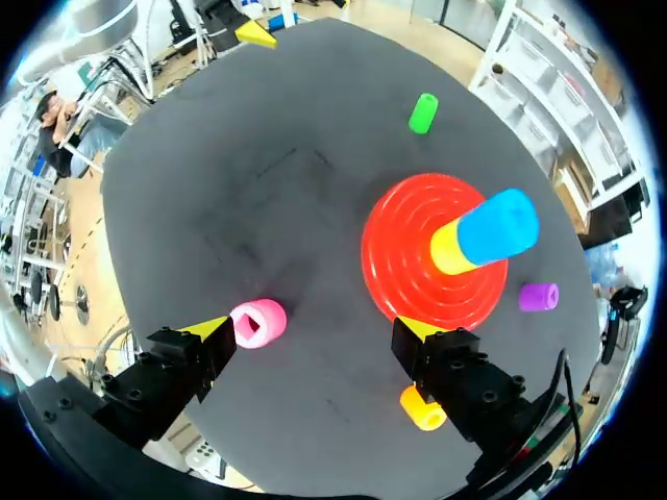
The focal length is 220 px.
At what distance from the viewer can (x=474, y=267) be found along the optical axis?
0.14 metres

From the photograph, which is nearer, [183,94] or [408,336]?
[408,336]

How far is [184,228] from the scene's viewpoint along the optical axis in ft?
0.75

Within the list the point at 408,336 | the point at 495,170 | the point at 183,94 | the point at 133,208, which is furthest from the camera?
the point at 183,94

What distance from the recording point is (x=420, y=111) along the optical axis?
0.21 metres

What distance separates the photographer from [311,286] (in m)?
0.21

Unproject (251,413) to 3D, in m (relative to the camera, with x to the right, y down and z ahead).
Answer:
(-0.076, 0.187, 0.180)

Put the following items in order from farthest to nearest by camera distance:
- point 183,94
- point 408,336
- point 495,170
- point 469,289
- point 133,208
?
1. point 183,94
2. point 133,208
3. point 495,170
4. point 469,289
5. point 408,336

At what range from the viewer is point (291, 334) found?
19.7 cm

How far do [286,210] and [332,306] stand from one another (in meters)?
0.11

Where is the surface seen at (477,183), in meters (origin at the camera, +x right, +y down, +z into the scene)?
(0.194, -0.074, 0.216)

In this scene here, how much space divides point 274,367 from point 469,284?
0.676 ft

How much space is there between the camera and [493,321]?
182 mm

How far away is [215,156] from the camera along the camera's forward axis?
248 mm

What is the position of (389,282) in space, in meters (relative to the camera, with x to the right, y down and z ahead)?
(0.058, 0.034, 0.182)

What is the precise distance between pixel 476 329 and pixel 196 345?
0.828ft

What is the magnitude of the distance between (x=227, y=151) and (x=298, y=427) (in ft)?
1.11

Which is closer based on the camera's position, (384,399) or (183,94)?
(384,399)

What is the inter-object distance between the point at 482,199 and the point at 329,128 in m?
0.20

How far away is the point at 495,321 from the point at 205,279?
33.0cm

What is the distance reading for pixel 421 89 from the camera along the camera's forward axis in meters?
0.25

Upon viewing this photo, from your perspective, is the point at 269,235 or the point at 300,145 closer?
the point at 269,235

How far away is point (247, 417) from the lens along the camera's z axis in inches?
7.05
